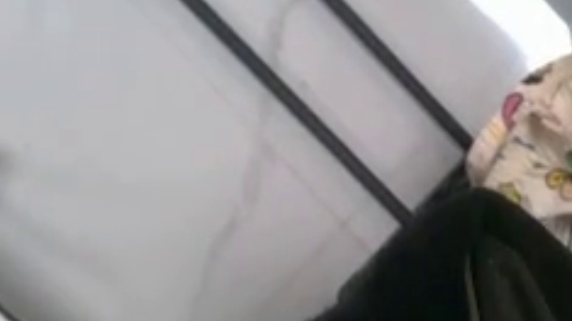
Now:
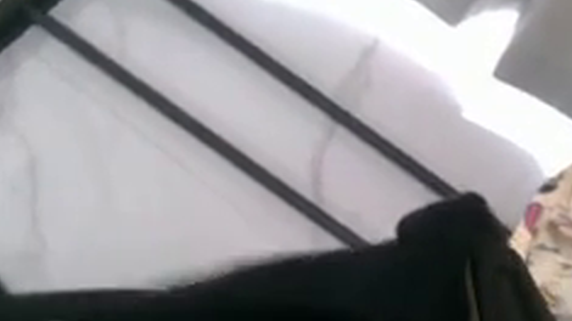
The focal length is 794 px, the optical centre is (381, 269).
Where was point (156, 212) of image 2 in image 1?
[95, 42]
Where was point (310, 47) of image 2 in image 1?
out of view
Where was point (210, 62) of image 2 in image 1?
out of view
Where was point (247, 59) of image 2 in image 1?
out of view
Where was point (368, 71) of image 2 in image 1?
out of view
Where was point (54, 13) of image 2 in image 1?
out of view
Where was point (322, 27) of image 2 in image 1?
out of view
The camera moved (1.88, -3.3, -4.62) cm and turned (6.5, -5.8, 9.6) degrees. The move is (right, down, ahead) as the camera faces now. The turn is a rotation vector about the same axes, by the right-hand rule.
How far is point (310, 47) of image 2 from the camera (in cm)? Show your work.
In image 1: out of view, so can't triangulate
Depth by eye ≈ 112.9 cm
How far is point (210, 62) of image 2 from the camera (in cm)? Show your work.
In image 1: out of view, so can't triangulate
Depth by eye ≈ 108.2 cm
